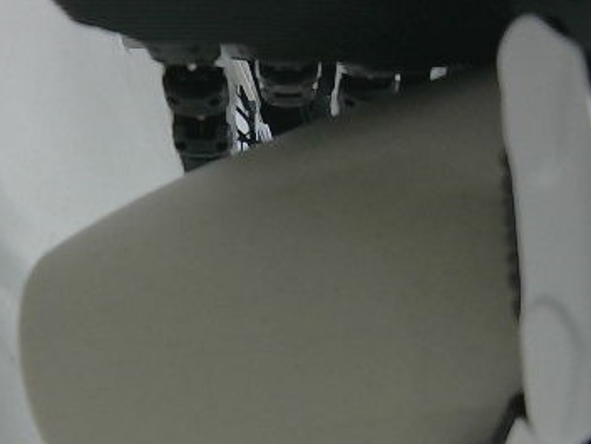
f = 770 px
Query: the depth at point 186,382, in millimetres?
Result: 112 mm
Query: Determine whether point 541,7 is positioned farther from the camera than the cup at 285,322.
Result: No
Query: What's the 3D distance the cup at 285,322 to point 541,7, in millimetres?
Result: 53 mm
